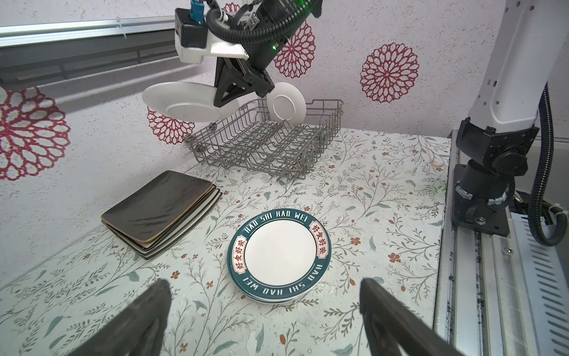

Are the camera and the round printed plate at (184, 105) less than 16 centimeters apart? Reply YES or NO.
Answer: NO.
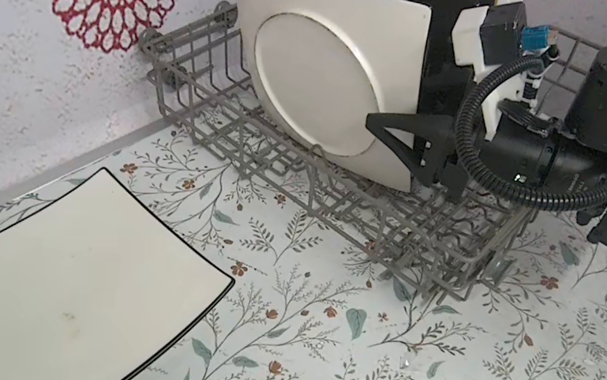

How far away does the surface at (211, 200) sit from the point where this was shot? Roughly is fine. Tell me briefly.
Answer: 59 centimeters, roughly.
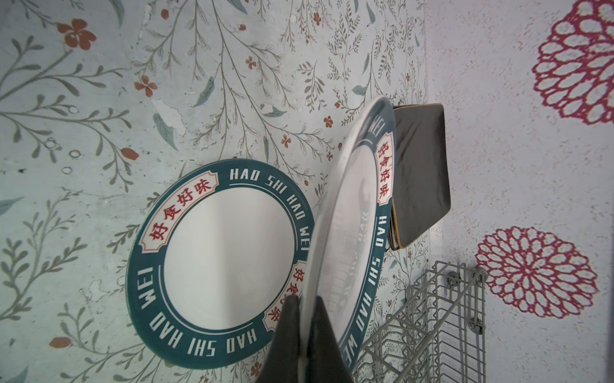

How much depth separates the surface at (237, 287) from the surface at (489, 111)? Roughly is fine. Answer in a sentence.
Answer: The surface at (489, 111) is 24 centimeters farther back.
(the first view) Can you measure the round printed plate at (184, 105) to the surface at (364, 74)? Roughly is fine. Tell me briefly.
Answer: About 64 centimeters.
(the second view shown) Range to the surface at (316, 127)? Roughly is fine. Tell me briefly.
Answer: 58 centimeters.
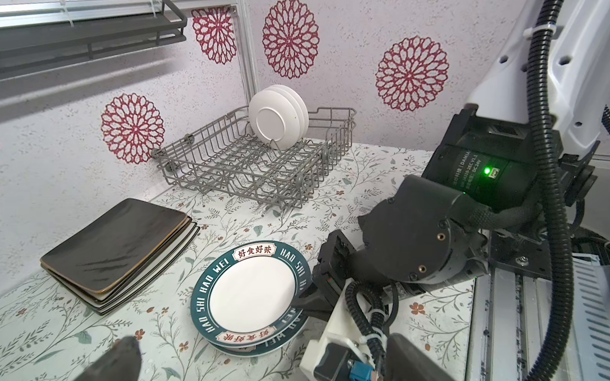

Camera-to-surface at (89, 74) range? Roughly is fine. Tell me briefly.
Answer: Depth: 53 centimeters.
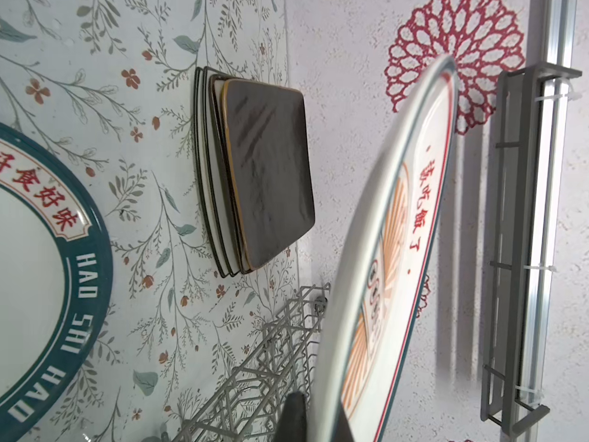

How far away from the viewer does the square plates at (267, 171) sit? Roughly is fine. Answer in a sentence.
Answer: I'd say 41 centimeters.
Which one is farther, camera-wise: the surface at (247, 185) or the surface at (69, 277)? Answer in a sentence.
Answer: The surface at (247, 185) is more distant.
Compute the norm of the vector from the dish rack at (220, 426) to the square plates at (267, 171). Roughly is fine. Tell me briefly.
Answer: Just about 31 centimeters.
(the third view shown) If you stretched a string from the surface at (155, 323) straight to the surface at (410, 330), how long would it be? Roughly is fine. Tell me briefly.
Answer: Best guess: 48 centimeters.
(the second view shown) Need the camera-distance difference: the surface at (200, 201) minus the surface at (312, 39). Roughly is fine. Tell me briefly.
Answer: Looks like 8 centimeters.
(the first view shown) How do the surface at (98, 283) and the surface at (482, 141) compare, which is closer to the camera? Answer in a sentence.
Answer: The surface at (482, 141) is the nearer one.
